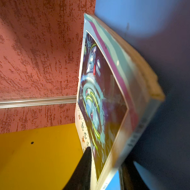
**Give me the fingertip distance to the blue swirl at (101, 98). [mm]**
52 millimetres

